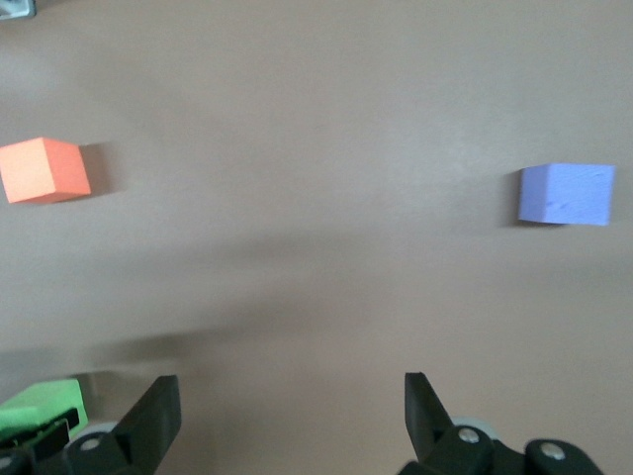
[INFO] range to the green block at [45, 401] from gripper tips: 437 millimeters
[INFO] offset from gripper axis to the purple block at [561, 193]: right: 252 millimeters, then up: 80 millimeters
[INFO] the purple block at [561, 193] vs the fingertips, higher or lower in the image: higher
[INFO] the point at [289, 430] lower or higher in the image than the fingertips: lower
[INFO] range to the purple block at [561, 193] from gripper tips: 343 millimeters
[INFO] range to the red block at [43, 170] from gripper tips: 409 millimeters
